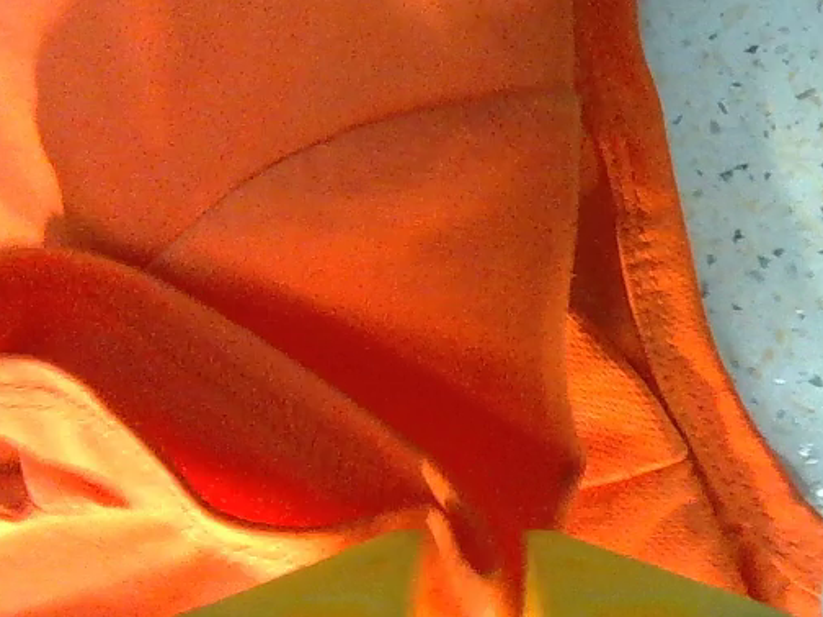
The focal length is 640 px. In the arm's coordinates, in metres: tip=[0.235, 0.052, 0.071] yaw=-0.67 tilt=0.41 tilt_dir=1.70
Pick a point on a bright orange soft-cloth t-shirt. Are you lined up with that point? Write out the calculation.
Bright orange soft-cloth t-shirt: at (315, 255)
Where the gripper would land: (500, 518)
Error right in the image: about -0.044 m
Error up in the image: about 0.043 m
Image right, in the arm's axes = (cos(yaw), sin(yaw)) = (cos(-0.67), sin(-0.67)) = (0.784, -0.621)
Image up, in the arm's axes = (-sin(yaw), cos(yaw)) = (0.621, 0.784)
Move = error right * image right + error up * image up = -0.044 * (0.784, -0.621) + 0.043 * (0.621, 0.784) = (-0.008, 0.061) m
Goal = tip + move = (0.235, 0.052) + (-0.008, 0.061) = (0.227, 0.113) m
Length of the move = sqrt((-0.008)^2 + 0.061^2) = 0.062 m
Lined up (within 0.02 m)? 0.062 >= 0.02, so no
